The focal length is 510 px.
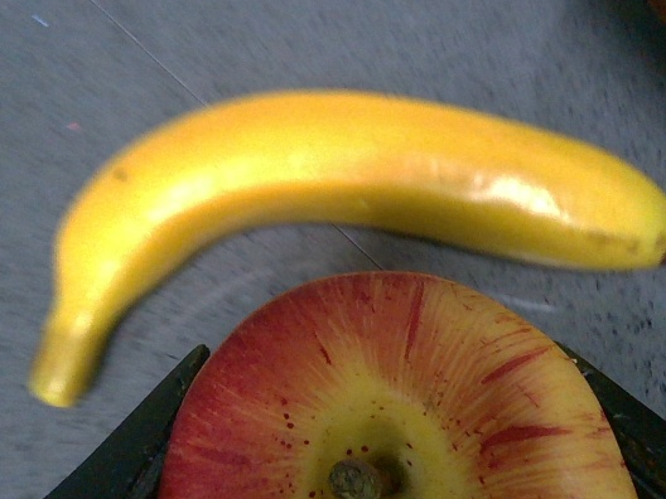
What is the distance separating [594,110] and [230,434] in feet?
0.582

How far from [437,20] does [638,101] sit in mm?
84

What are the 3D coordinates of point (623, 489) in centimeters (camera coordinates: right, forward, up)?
(3.5, 6.2, -2.9)

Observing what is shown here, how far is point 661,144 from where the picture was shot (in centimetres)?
17.5

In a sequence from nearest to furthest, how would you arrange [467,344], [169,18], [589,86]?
1. [467,344]
2. [589,86]
3. [169,18]

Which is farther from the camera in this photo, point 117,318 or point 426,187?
point 117,318

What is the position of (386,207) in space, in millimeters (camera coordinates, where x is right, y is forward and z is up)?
(16, 147, 12)

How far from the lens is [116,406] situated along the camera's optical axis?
156mm

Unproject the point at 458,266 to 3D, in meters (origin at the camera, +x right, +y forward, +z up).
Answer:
(0.041, 0.164, -0.005)

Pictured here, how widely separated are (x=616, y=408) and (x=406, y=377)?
1.35 inches

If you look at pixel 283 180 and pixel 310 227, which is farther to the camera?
pixel 310 227

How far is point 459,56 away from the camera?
0.201 m

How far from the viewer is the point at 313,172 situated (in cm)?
14.7

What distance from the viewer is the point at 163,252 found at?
153 millimetres

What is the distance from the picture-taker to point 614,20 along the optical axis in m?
0.200

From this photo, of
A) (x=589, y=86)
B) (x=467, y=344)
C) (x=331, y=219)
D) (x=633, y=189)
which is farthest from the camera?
(x=589, y=86)

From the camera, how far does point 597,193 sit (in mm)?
134

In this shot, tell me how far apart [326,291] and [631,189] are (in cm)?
10.3

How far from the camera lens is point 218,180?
15.0 cm

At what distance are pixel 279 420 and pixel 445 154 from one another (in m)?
0.096

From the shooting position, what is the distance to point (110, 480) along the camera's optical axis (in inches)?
2.48

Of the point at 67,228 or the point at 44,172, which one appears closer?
the point at 67,228

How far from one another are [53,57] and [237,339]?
0.716 ft
